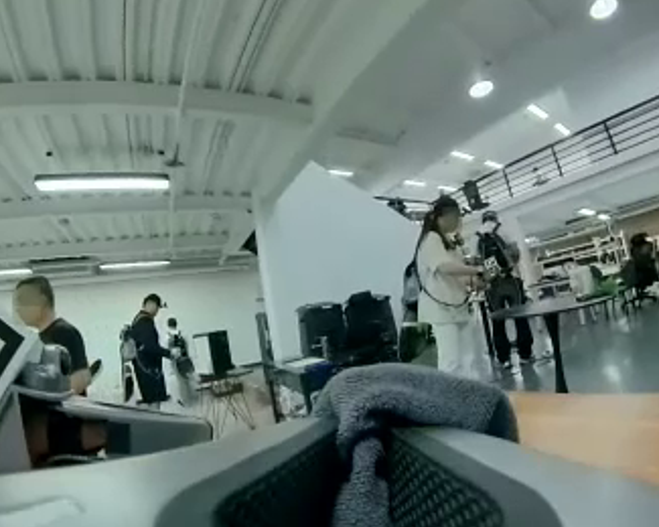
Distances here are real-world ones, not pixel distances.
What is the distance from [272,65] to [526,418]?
243.4 cm

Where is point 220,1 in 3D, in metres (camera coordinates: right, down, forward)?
(-0.641, -1.417, 1.353)

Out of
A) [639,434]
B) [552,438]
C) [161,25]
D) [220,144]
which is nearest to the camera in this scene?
[639,434]

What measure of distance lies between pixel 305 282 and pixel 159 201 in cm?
206.1

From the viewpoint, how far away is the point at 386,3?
143.4 cm

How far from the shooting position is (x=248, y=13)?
1462 mm

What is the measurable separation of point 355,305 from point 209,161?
7.926 ft

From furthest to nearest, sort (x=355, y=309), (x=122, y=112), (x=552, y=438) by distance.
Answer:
(x=355, y=309) > (x=122, y=112) > (x=552, y=438)

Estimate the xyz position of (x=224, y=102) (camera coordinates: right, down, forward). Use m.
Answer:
(-0.782, -1.153, 2.053)

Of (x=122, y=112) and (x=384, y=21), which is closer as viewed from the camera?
(x=384, y=21)

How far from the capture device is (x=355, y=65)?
1791mm

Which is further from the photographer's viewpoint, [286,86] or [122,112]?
[286,86]

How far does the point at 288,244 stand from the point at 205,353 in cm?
167.2

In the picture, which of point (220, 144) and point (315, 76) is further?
point (220, 144)

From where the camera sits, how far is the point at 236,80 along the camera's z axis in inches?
78.32

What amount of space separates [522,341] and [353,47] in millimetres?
3181

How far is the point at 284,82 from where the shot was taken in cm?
211.1

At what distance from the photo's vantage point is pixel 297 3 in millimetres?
1442

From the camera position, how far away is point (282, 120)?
90.24 inches

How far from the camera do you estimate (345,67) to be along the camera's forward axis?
1877mm

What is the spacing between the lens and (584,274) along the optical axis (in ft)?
4.88

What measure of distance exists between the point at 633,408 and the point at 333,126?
2530mm

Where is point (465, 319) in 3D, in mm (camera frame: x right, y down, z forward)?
(897, 375, 1887)
